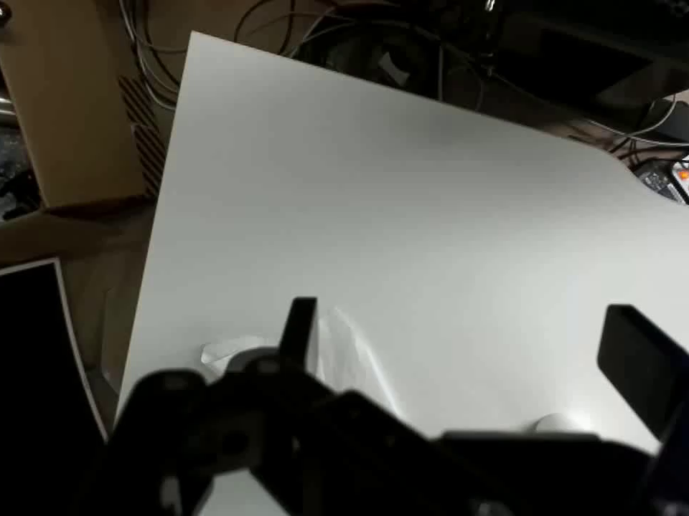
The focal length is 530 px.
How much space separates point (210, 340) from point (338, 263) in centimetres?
19.9

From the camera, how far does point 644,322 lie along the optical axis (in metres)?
0.139

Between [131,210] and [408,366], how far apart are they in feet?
3.636

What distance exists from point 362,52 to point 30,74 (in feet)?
2.251

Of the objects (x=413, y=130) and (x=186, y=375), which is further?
(x=413, y=130)

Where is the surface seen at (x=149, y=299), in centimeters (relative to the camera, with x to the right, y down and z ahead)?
(-25.0, 5.4, 68.6)

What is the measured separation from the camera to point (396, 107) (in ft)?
1.874

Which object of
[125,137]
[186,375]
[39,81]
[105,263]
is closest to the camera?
[186,375]

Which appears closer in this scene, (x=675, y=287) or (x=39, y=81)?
(x=675, y=287)

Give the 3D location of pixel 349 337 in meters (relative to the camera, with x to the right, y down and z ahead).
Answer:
(0.006, 0.095, 0.625)

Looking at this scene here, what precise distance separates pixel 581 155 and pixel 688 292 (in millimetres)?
181

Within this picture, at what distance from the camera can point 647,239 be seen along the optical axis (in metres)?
0.535

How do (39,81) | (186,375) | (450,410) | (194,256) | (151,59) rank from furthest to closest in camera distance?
(151,59)
(39,81)
(194,256)
(450,410)
(186,375)

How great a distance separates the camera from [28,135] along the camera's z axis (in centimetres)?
95.9

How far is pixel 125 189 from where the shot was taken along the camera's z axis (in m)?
1.188

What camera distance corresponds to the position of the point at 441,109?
0.561 metres

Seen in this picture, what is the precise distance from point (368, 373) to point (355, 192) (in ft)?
0.702

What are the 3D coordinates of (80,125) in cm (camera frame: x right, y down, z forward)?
(-53.2, -26.9, 108.6)

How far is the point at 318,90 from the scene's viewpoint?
589 mm

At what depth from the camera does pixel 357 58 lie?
1255 millimetres

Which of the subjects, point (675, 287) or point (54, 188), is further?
point (54, 188)

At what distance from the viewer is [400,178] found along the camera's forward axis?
583 mm

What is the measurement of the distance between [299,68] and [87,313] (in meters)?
1.257
